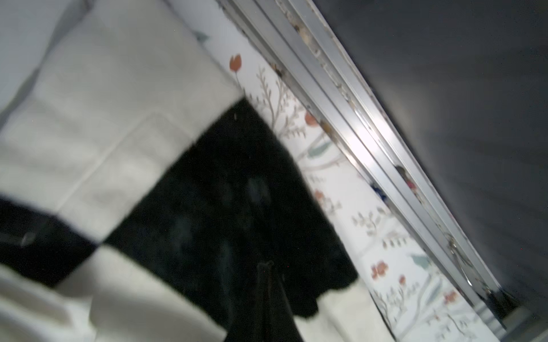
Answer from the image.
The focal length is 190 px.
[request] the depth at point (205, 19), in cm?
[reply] 10.3
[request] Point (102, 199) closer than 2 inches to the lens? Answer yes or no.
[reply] No
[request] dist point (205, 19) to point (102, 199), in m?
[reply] 0.111
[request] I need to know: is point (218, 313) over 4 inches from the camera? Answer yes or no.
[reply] Yes
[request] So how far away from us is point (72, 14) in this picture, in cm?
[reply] 9.2
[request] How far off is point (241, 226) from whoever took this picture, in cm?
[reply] 13.0
